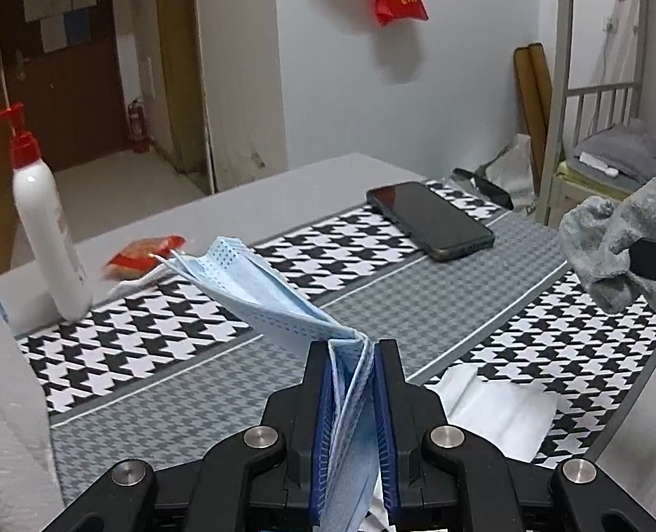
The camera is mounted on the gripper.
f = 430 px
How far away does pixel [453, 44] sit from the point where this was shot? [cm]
about 164.5 centimetres
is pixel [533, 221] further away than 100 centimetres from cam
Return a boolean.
false
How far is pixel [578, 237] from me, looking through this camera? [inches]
about 8.0 inches
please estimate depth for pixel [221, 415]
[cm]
about 27.0 centimetres
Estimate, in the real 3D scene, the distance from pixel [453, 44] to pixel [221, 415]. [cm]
about 184.2 centimetres
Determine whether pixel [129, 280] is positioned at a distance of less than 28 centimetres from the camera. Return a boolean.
false
